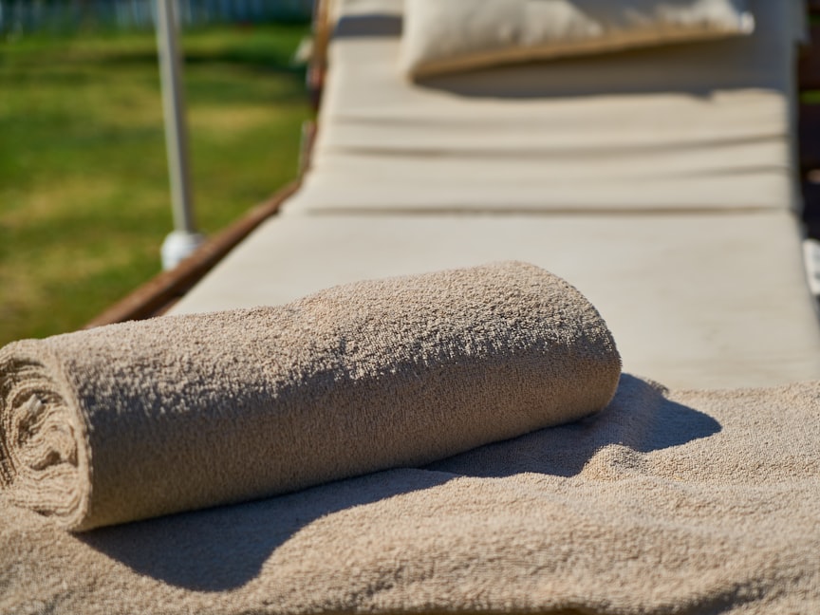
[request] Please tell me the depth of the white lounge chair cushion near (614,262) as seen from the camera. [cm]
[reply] 177 centimeters.
